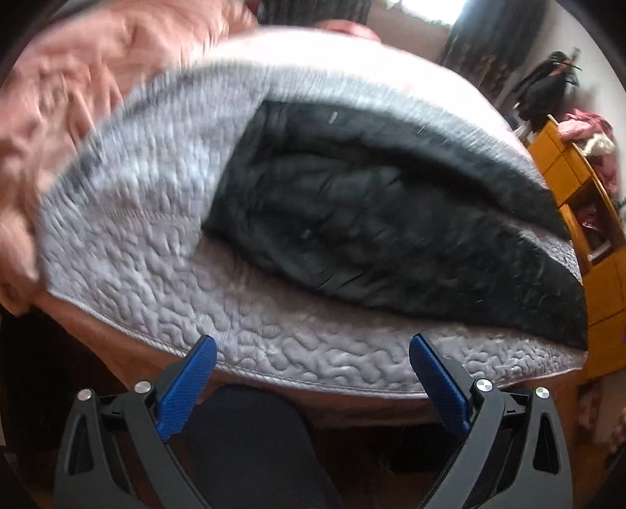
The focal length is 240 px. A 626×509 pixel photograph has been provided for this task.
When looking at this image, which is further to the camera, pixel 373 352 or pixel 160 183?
pixel 160 183

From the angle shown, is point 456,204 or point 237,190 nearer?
point 237,190

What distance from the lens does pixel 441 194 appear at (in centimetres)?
31.6

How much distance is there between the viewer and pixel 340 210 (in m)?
0.286

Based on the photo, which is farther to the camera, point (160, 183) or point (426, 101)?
point (426, 101)

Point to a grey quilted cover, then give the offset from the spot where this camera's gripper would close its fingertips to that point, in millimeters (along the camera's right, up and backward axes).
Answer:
(149, 219), offset (-235, 102, -155)

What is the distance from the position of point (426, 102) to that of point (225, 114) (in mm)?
604

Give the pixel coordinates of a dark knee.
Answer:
(250, 446)

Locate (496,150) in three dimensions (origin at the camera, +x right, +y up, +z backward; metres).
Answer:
(0.590, 0.369, -0.530)

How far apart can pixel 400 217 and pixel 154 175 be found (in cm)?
37.8

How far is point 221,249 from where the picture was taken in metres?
0.284

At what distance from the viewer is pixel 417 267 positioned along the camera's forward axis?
0.270 meters

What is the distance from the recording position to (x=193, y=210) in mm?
300

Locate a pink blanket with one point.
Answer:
(50, 98)

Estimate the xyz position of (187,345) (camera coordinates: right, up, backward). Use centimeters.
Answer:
(-14.3, -9.1, -23.8)

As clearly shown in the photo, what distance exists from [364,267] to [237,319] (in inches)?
6.15

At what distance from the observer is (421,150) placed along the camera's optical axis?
12.23 inches

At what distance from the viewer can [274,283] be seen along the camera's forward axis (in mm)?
275

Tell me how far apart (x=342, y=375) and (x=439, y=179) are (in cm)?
31.4

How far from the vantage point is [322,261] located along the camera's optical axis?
0.871 feet
